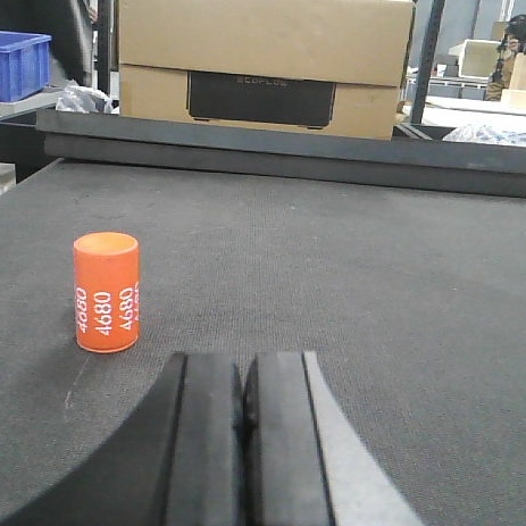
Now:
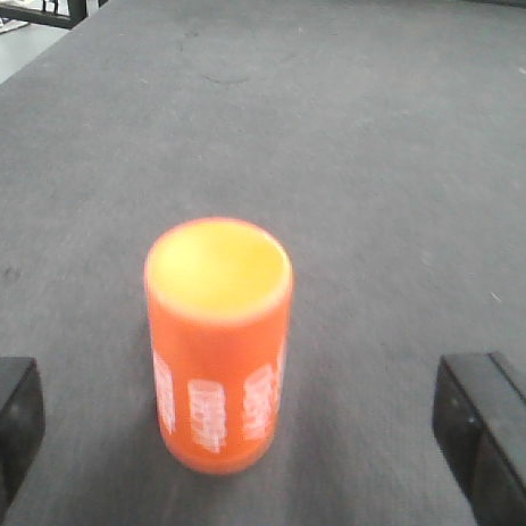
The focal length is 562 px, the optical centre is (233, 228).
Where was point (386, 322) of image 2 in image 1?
[199, 306]
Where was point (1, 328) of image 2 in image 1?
out of view
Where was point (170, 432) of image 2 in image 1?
[84, 330]
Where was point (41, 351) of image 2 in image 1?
[7, 325]
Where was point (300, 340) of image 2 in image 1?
[152, 314]
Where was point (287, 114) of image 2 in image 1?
[147, 230]
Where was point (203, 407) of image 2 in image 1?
[99, 304]
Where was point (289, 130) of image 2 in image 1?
[148, 237]
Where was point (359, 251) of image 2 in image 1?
[187, 282]
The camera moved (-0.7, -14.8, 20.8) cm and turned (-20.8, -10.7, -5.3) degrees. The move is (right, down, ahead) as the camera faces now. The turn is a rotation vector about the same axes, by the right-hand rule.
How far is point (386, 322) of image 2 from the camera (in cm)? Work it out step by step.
In image 1: (199, 306)
Lens distortion: small
With the camera's turn undone = (199, 306) rotated by (20.8, 10.7, 5.3) degrees = (308, 100)
Parallax in y = 100 − 322 = -222 px
Pixels from centre = 100 − 228 = -128 px
Depth = (focal length × move down − pixels from centre × move ahead) ÷ parallax = (562 × (-14.8) − (-128) × 20.8) ÷ (-222) = (-8317.6 − (-2662.4)) ÷ (-222) = -5655.2 ÷ (-222) = 25.5 cm
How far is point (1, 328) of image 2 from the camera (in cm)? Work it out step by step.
In image 1: out of view, so can't triangulate
Depth ≈ 23.8 cm
